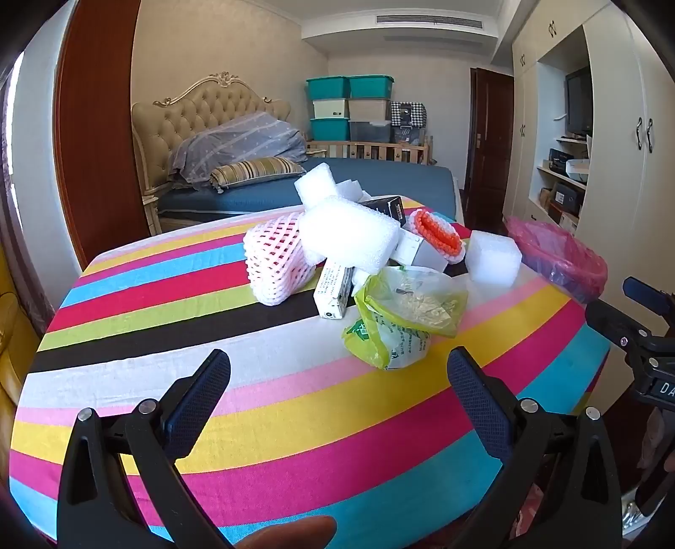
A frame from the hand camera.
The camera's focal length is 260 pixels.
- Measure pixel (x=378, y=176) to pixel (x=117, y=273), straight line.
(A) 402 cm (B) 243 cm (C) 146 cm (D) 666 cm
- C
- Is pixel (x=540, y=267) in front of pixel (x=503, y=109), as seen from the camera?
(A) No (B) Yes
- B
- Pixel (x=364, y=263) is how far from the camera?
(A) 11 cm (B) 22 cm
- B
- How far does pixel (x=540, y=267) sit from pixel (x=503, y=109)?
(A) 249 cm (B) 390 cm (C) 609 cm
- B
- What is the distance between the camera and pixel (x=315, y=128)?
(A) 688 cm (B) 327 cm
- B
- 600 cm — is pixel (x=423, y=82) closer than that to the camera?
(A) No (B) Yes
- B
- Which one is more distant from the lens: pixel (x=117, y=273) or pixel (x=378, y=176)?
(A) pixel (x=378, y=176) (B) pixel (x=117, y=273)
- A
